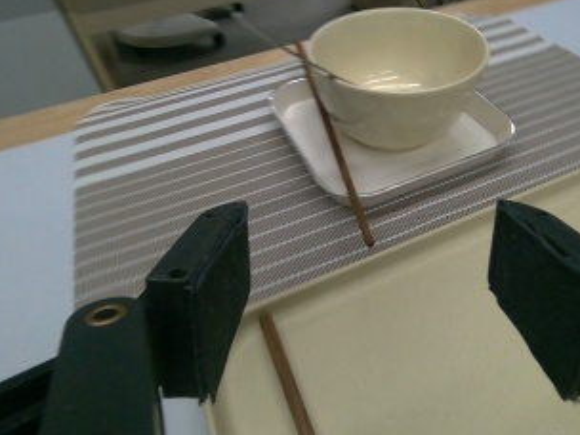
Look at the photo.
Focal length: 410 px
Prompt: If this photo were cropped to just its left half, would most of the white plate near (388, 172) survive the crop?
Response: no

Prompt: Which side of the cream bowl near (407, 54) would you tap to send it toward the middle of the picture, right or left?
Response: right

